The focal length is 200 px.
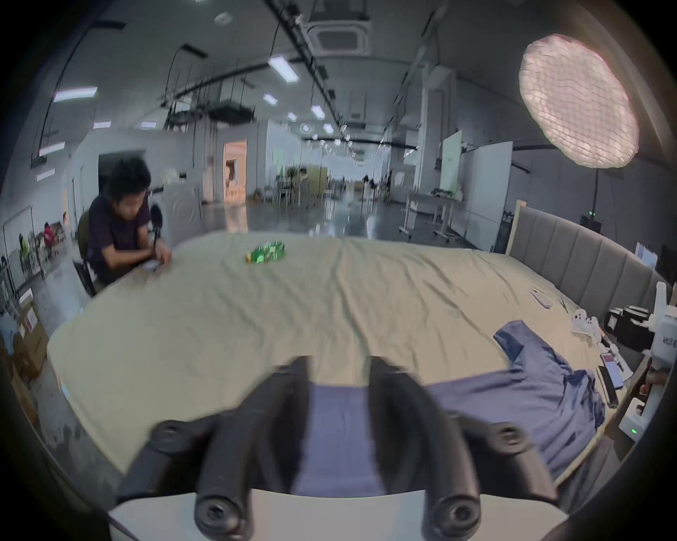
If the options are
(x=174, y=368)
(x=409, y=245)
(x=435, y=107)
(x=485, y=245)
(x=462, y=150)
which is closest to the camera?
(x=174, y=368)

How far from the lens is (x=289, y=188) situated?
5.656 metres

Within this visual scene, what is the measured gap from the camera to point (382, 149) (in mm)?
6381

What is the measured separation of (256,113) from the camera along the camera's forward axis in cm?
544.2

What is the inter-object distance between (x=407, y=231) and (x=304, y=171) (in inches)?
176.80

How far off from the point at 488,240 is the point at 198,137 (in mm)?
8712

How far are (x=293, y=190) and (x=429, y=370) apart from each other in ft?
20.333

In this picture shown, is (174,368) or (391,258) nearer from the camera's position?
(174,368)

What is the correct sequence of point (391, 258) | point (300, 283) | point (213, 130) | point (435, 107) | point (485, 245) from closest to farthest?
1. point (300, 283)
2. point (391, 258)
3. point (485, 245)
4. point (435, 107)
5. point (213, 130)

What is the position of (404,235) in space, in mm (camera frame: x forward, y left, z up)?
(3286, -1124, 615)

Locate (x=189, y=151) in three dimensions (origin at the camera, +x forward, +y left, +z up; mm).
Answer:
(4971, 5259, 4239)

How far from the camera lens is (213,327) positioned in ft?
1.269

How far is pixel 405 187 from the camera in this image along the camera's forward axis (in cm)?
654.3

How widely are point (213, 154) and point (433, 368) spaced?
847.2 cm

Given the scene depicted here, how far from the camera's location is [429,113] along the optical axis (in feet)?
14.138

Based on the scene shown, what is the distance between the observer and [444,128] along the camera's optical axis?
14.530ft

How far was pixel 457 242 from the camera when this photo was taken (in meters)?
3.158

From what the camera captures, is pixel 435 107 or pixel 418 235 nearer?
pixel 418 235

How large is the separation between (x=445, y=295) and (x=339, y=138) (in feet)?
25.236

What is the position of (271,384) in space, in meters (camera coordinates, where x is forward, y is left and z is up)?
(0.078, 0.030, -0.051)

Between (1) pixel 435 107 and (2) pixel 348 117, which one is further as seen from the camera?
(2) pixel 348 117

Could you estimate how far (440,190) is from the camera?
3.192 m

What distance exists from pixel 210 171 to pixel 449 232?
780.8cm
